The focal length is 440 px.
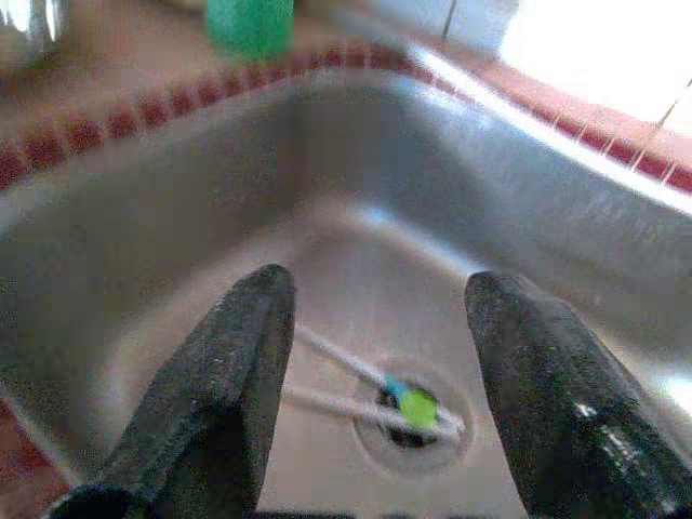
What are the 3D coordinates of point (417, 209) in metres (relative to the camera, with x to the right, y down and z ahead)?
(0.066, -0.041, 0.391)

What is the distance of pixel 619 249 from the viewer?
0.990 feet

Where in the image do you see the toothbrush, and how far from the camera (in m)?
(355, 364), 0.337 m

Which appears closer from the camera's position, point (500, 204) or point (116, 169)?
point (116, 169)

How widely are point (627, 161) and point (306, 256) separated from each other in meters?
0.258

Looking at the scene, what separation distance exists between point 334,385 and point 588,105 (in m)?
0.294

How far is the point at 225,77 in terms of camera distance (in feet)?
0.934

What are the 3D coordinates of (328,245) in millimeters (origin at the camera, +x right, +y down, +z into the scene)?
(-16, -8, 406)

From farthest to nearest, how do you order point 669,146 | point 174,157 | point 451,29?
point 451,29 > point 669,146 > point 174,157

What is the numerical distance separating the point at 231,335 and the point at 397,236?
34.8 cm

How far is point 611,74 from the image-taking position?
33.1 cm

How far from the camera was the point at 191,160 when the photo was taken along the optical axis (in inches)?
11.00

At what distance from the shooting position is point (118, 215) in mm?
252

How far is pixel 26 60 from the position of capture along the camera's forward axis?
0.238m

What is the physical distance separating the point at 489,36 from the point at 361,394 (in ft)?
1.040

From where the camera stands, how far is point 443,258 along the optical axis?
0.394 m

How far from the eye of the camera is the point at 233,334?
0.069 m

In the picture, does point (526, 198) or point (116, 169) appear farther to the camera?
point (526, 198)
